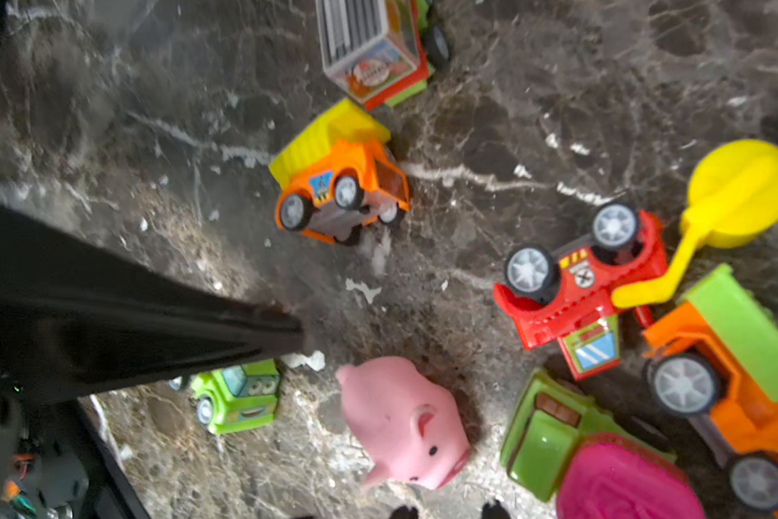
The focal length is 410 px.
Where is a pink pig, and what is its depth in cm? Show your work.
Pixel: (401, 415)
Edge pixels: (354, 436), (457, 410)
Size in pixels = sqrt((457 - 354)**2 + (436 - 410)**2) = 106 px
Physical size ~ 3.4 cm
Distance = focal length * physical size / size in pixels = 410 * 3.4 / 106 = 13.2 cm
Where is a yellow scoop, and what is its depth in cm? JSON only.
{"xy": [744, 183], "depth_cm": 8.9}
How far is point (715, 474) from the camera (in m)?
0.110
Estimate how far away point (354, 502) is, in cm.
16.8
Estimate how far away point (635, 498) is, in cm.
8.9
